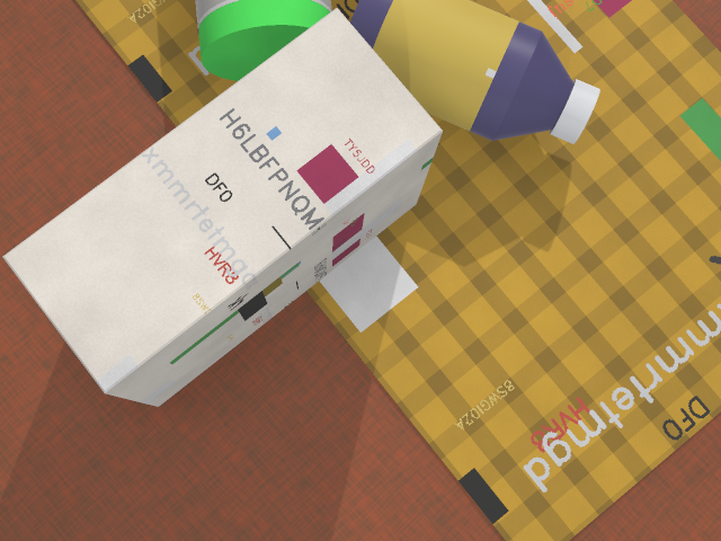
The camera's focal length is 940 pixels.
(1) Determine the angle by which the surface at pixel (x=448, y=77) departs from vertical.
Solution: approx. 49 degrees
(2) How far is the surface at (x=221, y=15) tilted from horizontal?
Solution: approx. 37 degrees
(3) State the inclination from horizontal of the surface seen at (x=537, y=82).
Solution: approx. 35 degrees
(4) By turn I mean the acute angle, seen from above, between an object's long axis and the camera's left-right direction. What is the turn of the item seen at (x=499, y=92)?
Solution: approx. 24 degrees
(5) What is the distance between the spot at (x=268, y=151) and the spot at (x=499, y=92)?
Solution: approx. 0.135 m
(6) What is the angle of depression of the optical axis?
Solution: approx. 79 degrees
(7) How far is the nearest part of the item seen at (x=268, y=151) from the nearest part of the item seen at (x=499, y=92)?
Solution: approx. 0.009 m
